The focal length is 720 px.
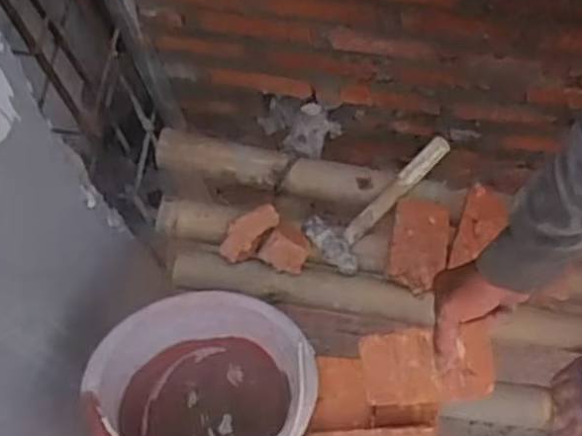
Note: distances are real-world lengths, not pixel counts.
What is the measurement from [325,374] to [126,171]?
1.829ft

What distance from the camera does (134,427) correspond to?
92.1 centimetres

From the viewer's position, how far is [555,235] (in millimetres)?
584

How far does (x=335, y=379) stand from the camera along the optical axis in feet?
2.950

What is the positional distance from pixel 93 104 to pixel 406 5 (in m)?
0.515

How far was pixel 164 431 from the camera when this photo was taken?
913 mm

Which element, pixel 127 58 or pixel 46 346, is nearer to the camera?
pixel 46 346

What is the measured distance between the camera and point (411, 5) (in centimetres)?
86.2

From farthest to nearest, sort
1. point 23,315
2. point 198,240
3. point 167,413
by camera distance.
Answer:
point 198,240, point 167,413, point 23,315

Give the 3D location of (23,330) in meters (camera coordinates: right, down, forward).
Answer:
(-0.282, 0.120, 0.821)

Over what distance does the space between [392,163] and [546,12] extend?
0.471 metres

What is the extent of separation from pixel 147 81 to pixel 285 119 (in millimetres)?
226

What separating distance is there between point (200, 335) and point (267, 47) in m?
0.394

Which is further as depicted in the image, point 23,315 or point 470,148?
point 470,148

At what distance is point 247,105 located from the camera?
116.2 cm

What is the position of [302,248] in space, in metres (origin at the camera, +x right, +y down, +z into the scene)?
(0.018, 0.041, 0.984)

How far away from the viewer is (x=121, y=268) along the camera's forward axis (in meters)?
1.068

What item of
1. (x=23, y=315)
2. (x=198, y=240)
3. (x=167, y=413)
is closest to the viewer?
(x=23, y=315)

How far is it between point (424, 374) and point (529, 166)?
49.4 centimetres

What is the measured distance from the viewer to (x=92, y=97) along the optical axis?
1.117 metres

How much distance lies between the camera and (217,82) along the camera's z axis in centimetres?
110.9

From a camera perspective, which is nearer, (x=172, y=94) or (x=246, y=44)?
(x=246, y=44)

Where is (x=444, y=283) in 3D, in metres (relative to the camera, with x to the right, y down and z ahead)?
(0.160, 0.068, 0.736)
